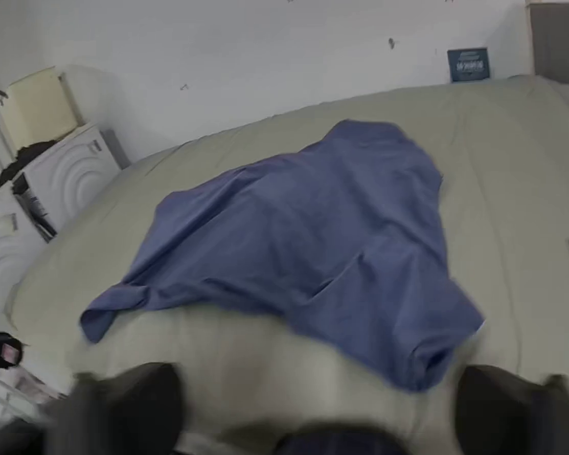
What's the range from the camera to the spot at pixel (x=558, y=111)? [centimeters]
Around 43.7 centimetres.

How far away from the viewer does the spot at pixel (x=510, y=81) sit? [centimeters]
Somewhere near 72.3 centimetres.

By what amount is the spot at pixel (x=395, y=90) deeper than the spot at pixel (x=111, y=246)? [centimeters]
Close to 30.1 centimetres.

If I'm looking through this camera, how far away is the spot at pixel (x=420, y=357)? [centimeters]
About 21.3 centimetres.

